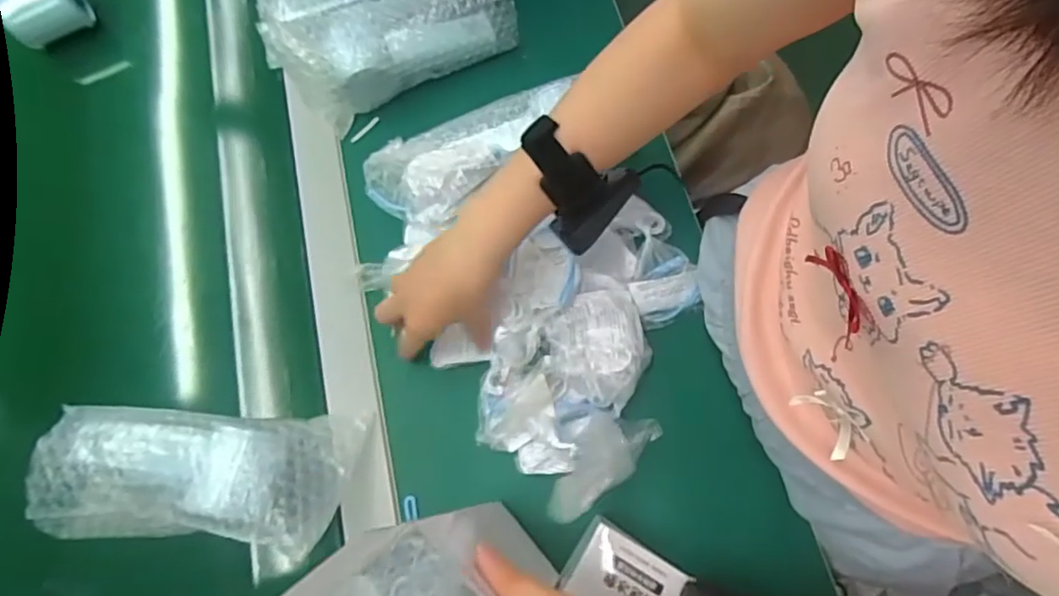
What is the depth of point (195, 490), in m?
0.399
